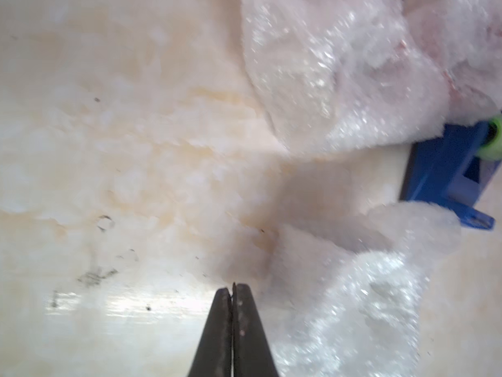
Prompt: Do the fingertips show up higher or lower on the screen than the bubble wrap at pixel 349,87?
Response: Lower.

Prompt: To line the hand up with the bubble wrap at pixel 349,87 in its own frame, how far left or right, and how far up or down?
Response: 8.8 cm right, then 3.9 cm up.

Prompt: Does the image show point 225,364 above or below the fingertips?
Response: Below.

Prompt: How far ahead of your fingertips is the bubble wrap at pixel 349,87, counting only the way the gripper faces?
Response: 13.3 cm.

